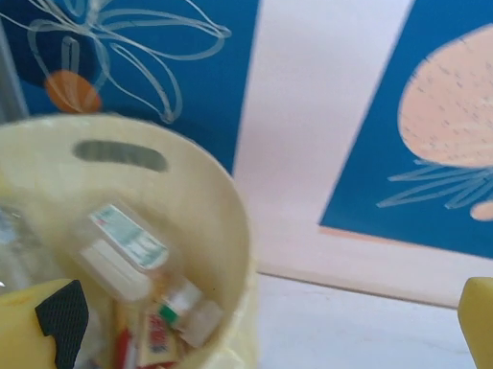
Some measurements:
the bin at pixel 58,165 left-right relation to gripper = left
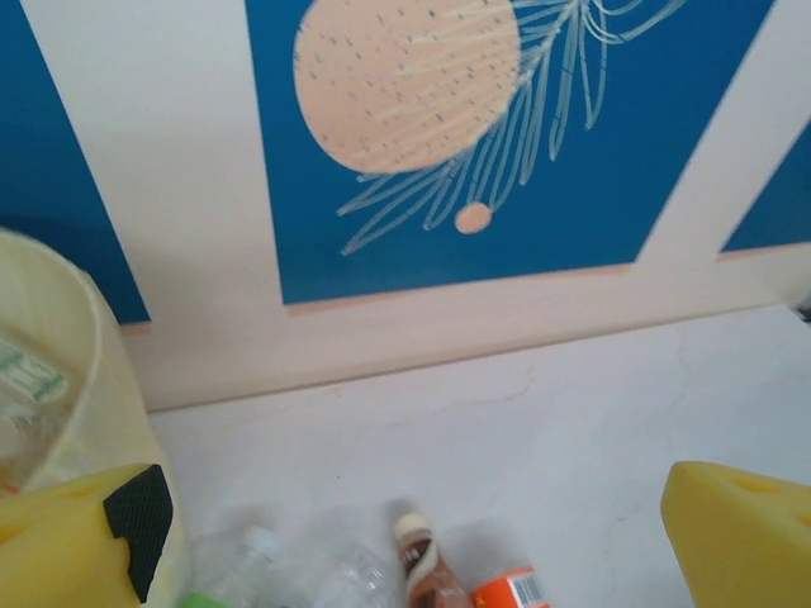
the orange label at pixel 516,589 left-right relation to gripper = right
